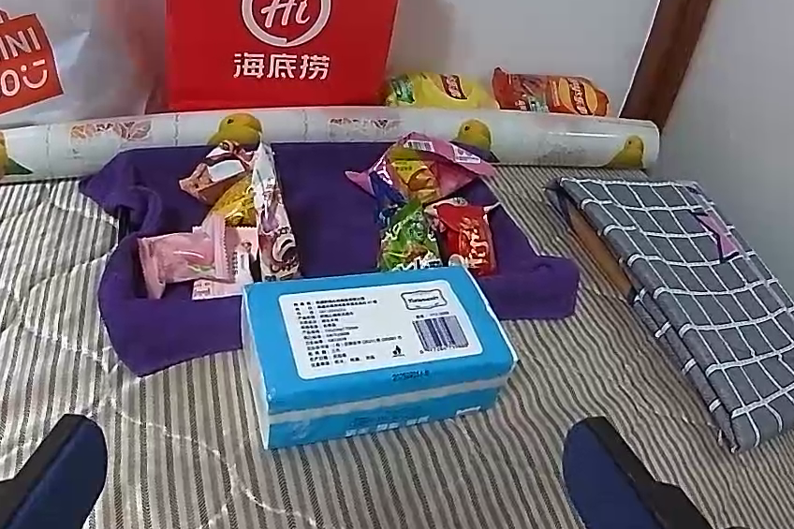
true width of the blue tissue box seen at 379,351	9.9 cm
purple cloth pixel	316,208
